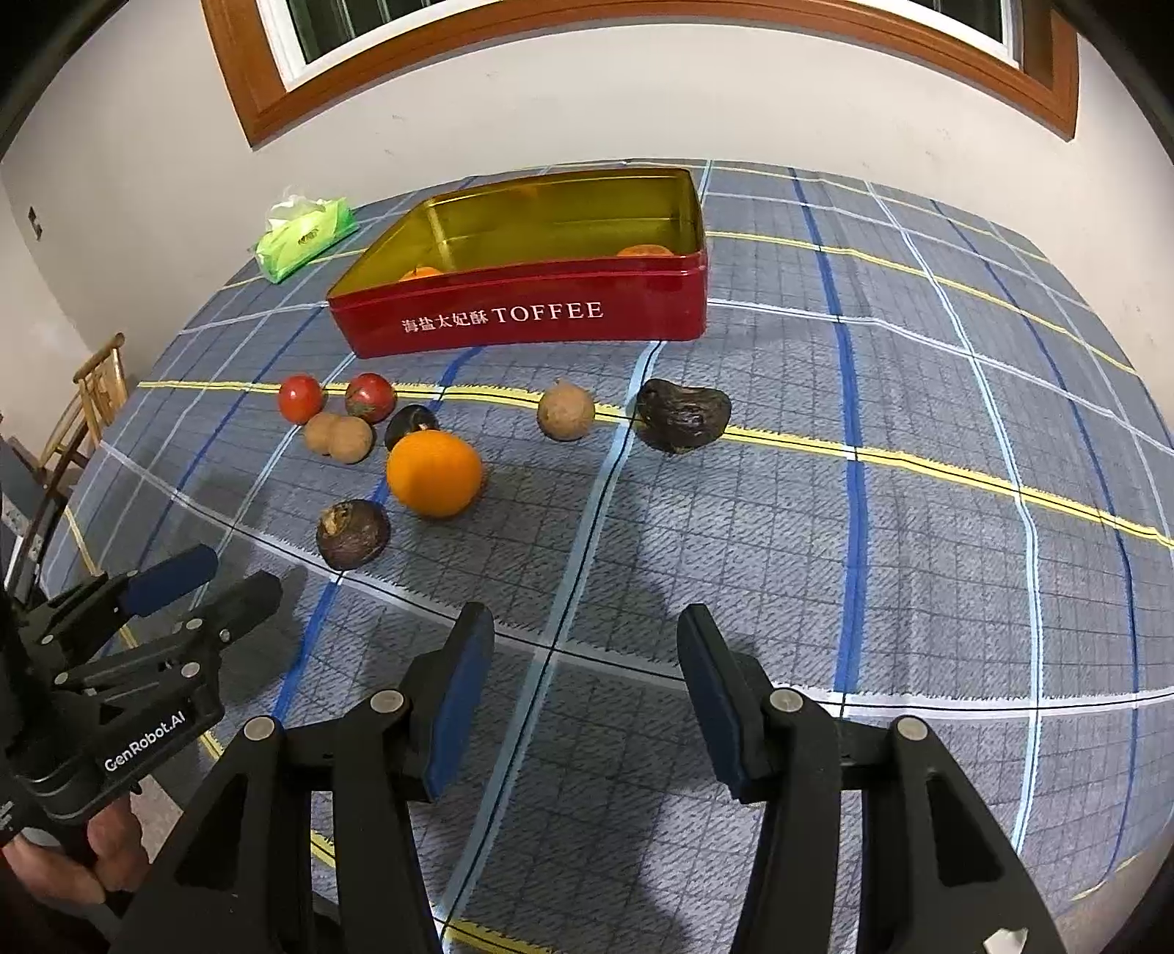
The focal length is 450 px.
A person stands in front of the camera, facing it. Which of their hands, left or right, is nearer to the black wrinkled fruit near (409, 419)?
A. right
B. left
-> A
Trading the positions of the dark wrinkled fruit near (682, 419) and the blemished orange near (434, 472), which of them, the blemished orange near (434, 472) or the dark wrinkled fruit near (682, 419), moves to the left?
A. the dark wrinkled fruit
B. the blemished orange
-> A
Asked which side of the dark wrinkled fruit near (682, 419) the blemished orange near (434, 472) is on, which answer would be the truth, left or right?
A. right
B. left
-> B
